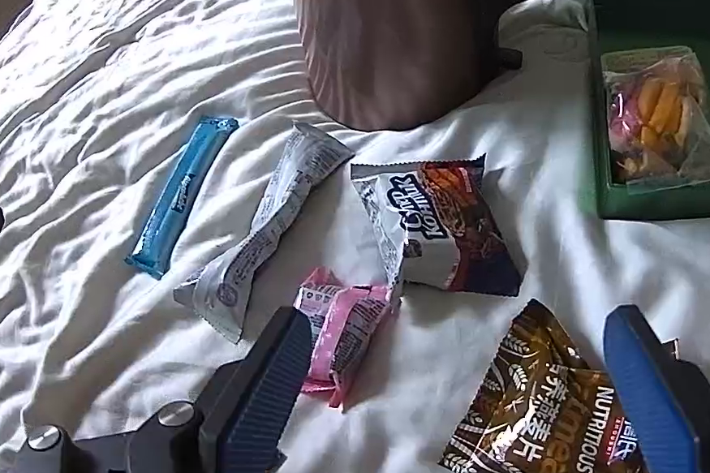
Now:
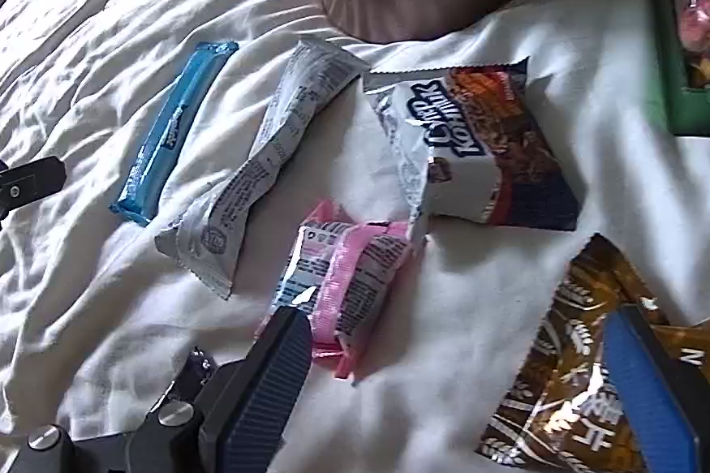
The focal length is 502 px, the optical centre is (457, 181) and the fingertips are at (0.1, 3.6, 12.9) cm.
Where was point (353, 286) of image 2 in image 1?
[344, 336]
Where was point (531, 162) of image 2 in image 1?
[483, 243]
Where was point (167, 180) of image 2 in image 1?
[178, 239]
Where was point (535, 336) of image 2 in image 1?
[484, 376]
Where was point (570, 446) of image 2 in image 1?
[511, 458]
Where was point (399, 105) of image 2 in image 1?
[381, 193]
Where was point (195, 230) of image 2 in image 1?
[211, 287]
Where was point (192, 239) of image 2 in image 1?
[208, 294]
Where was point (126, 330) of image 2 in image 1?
[144, 366]
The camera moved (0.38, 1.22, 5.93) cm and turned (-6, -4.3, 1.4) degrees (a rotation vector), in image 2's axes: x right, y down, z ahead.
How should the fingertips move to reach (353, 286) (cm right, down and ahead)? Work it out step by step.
Same point in image 1: (344, 336)
Lens distortion: too large to triangulate
Depth by eye ≈ 19.1 cm
Right of the camera ≈ -4.1 cm
Down from the camera ≈ 4.1 cm
Offset = (right, down, depth) - fingertips = (-4.1, 4.1, 19.1) - (0.1, 3.6, 12.9) = (-4.2, 0.5, 6.2) cm
Is that point where the fingertips would close? no
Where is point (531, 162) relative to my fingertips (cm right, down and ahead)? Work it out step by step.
Same point in image 1: (483, 243)
Lens distortion: small
Corrected for the turn = (483, 243) rotated by (6, 4.3, -1.4) degrees = (522, 189)
Disparity in y = 189 - 162 = 27 px
Pixels from centre = 189 - 181 = 8 px
Depth = (focal length × move down - pixels from centre × move ahead) / disparity = (502 × 1.22 - 8 × 5.93) / 27 = (612.44 - 47.44) / 27 = 565 / 27 = 20.9 cm
Right of the camera = (x - centre x) × depth / focal length = (531 - 457) × 20.9 / 502 = 3.1 cm
Down from the camera = (y - centre y) × depth / focal length = (162 - 181) × 20.9 / 502 = -0.8 cm
Offset = (right, down, depth) - fingertips = (3.1, -0.8, 20.9) - (0.1, 3.6, 12.9) = (3.0, -4.4, 8.0) cm
Is that point where the fingertips would close? no
